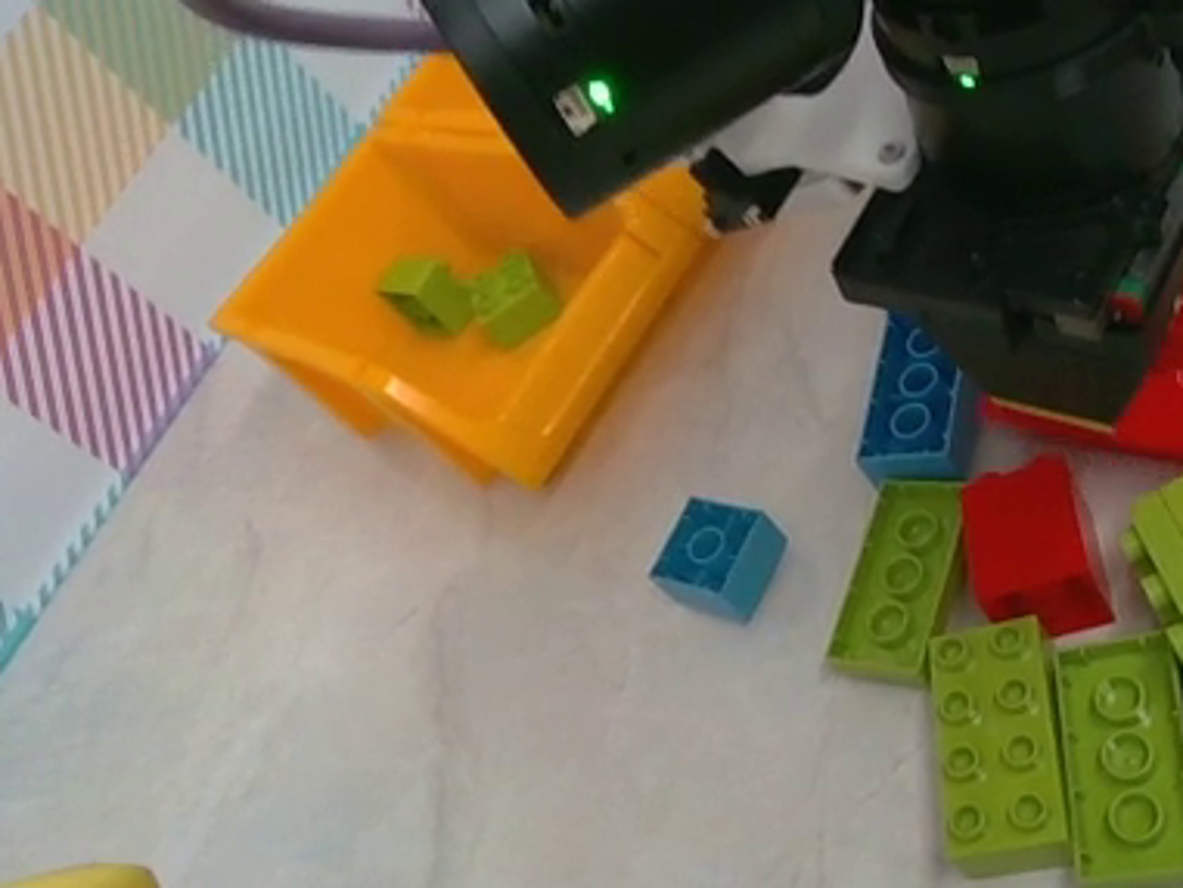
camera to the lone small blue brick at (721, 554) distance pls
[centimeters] around 39.5 cm
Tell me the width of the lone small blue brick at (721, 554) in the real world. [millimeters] around 38 mm
